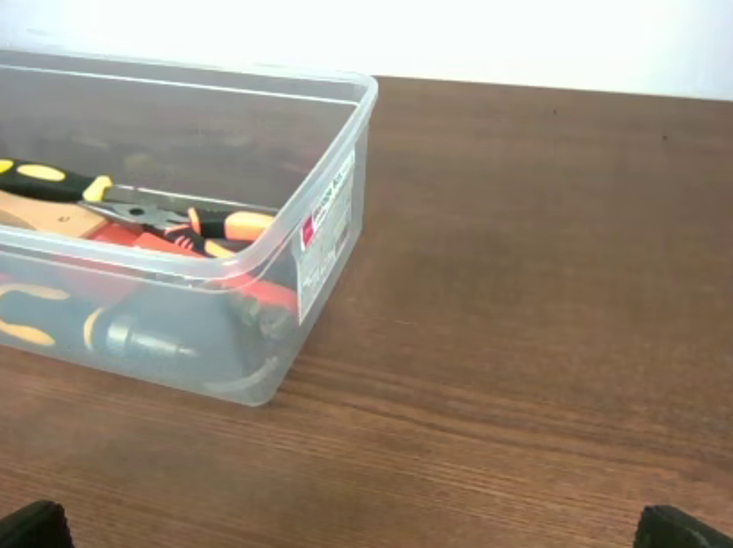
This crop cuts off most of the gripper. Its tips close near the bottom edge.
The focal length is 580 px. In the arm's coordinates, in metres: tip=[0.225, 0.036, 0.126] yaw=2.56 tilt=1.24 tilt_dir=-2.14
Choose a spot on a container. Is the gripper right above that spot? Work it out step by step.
Container: at (242, 137)
Spot straight below the gripper: below the picture
Gap right in the picture ~ -0.076 m
Gap up in the picture ~ 0.311 m
Picture right, in the arm's axes = (cos(yaw), sin(yaw)) = (cos(2.56), sin(2.56)) = (-0.836, 0.549)
Picture up, in the arm's axes = (-sin(yaw), cos(yaw)) = (-0.549, -0.836)
Move = gap right * picture right + gap up * picture up = -0.076 * (-0.836, 0.549) + 0.311 * (-0.549, -0.836) = (-0.107, -0.302) m
Target = tip + move = (0.225, 0.036) + (-0.107, -0.302) = (0.118, -0.266) m
Distance to move = sqrt((-0.107)**2 + (-0.302)**2) = 0.320 m
Lined up (within 0.02 m)? 0.320 >= 0.02, so no
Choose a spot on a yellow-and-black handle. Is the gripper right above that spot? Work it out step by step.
Yellow-and-black handle: at (31, 179)
Spot straight below the gripper: below the picture
Gap right in the picture ~ -0.232 m
Gap up in the picture ~ 0.317 m
Picture right, in the arm's axes = (cos(yaw), sin(yaw)) = (cos(2.56), sin(2.56)) = (-0.836, 0.549)
Picture up, in the arm's axes = (-sin(yaw), cos(yaw)) = (-0.549, -0.836)
Move = gap right * picture right + gap up * picture up = -0.232 * (-0.836, 0.549) + 0.317 * (-0.549, -0.836) = (0.020, -0.392) m
Target = tip + move = (0.225, 0.036) + (0.020, -0.392) = (0.245, -0.356) m
Distance to move = sqrt(0.020**2 + (-0.392)**2) = 0.393 m
Lined up (within 0.02 m)? 0.393 >= 0.02, so no
